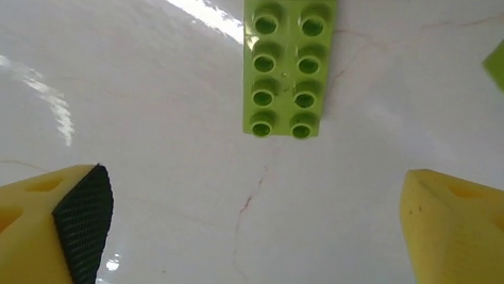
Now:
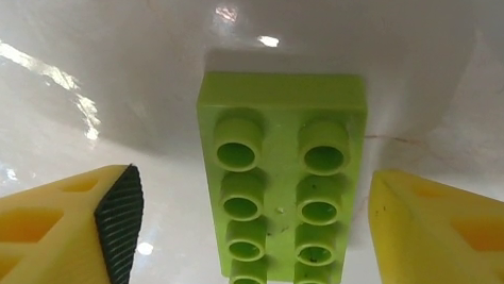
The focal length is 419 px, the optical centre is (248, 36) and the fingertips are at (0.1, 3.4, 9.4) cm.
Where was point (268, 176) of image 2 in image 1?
[281, 48]
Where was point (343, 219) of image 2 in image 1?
[322, 78]
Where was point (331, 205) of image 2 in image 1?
[315, 62]
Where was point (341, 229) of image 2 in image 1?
[321, 86]
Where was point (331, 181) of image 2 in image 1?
[316, 48]
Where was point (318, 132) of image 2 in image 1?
[311, 14]
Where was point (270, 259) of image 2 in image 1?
[275, 115]
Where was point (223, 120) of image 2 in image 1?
[259, 10]
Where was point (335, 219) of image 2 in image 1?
[318, 72]
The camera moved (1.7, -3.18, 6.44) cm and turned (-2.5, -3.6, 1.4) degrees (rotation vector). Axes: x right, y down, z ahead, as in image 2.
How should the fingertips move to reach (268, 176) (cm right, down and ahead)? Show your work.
Match in image 1: (281, 48)
Lens distortion: small
With the camera's turn undone = (281, 48) rotated by (2.5, 3.6, -1.4) degrees = (308, 29)
Disparity in y = 29 - 176 = -147 px
Pixels from centre = 29 - 36 = -7 px
Depth = (focal length * move down - pixels from centre * move ahead) / disparity = (419 * (-3.18) - (-7) * 6.44) / (-147) = (-1332.42 - (-45.08)) / (-147) = -1287.34 / (-147) = 8.8 cm
Right of the camera = (x - centre x) * depth / focal length = (268 - 248) * 8.8 / 419 = 0.4 cm
Down from the camera = (y - centre y) * depth / focal length = (176 - 36) * 8.8 / 419 = 2.9 cm
From the fingertips = (right, down, depth) - fingertips = (0.4, 2.9, 8.8) - (0.1, 3.4, 9.4) = (0.3, -0.5, -0.6) cm
Between the fingers? yes
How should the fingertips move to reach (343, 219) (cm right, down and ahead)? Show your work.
Match in image 1: (322, 78)
Lens distortion: small
With the camera's turn undone = (322, 78) rotated by (2.5, 3.6, -1.4) degrees = (350, 58)
Disparity in y = 58 - 219 = -161 px
Pixels from centre = 58 - 36 = 22 px
Depth = (focal length * move down - pixels from centre * move ahead) / disparity = (419 * (-3.18) - 22 * 6.44) / (-161) = (-1332.42 - 141.68) / (-161) = -1474.1 / (-161) = 9.2 cm
Right of the camera = (x - centre x) * depth / focal length = (343 - 248) * 9.2 / 419 = 2.1 cm
Down from the camera = (y - centre y) * depth / focal length = (219 - 36) * 9.2 / 419 = 4.0 cm
From the fingertips = (right, down, depth) - fingertips = (2.1, 4.0, 9.2) - (0.1, 3.4, 9.4) = (2.0, 0.6, -0.2) cm
Between the fingers? yes
